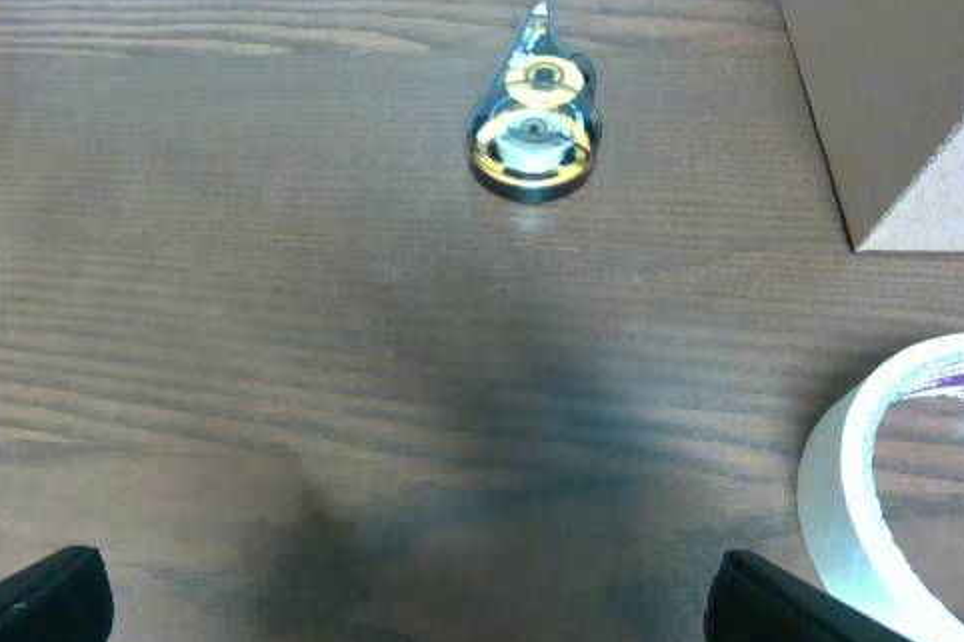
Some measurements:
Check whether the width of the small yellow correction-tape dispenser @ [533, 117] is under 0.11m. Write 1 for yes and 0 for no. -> 1
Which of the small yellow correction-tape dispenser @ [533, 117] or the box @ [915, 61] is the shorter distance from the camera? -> The nearer one is the box.
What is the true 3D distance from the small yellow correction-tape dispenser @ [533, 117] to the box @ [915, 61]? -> Approximately 10.7cm.
